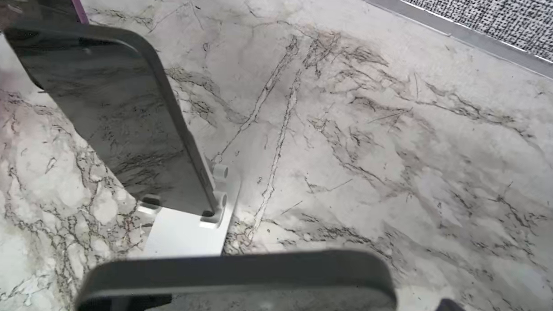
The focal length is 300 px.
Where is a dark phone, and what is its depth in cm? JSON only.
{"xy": [94, 66], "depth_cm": 13.3}
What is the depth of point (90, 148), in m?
0.31
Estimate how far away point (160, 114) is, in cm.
14.8
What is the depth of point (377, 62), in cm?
32.0
